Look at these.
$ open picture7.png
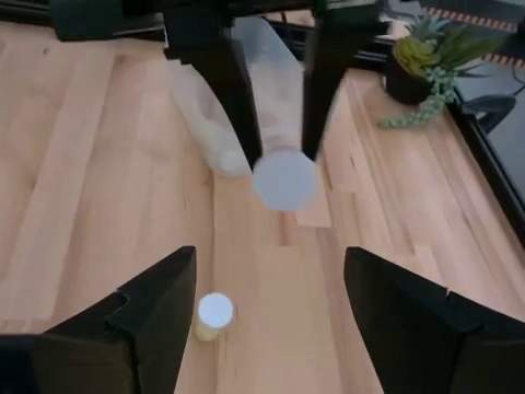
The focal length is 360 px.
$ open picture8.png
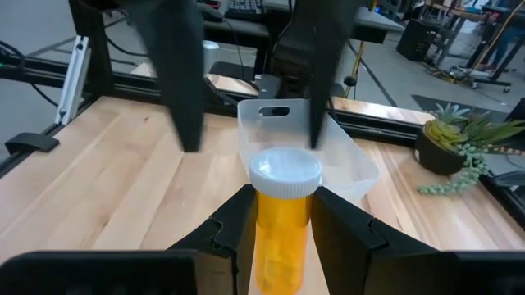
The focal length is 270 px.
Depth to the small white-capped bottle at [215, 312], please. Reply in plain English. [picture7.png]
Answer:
Around 10.3 in.
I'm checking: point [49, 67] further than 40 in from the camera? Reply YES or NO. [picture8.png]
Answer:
NO
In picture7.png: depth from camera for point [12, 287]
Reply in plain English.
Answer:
Somewhere near 11.4 in.
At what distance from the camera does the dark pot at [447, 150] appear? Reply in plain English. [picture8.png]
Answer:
It's about 17.3 in away.
